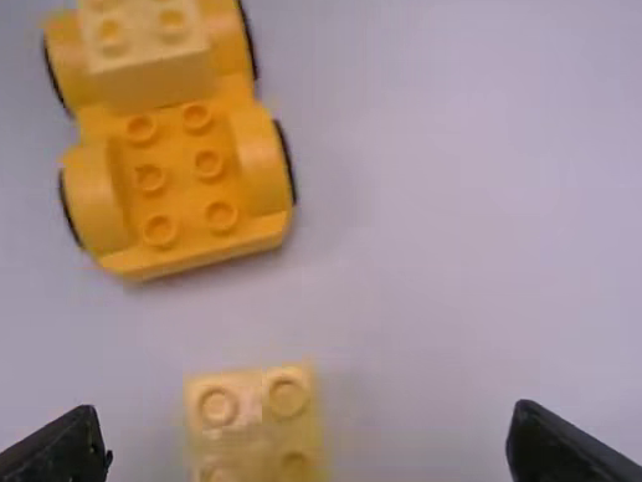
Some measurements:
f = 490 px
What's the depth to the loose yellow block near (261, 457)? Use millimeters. 107 millimeters
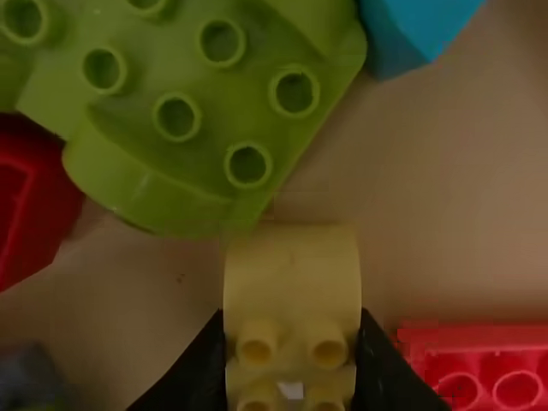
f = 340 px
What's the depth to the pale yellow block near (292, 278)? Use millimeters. 75 millimeters
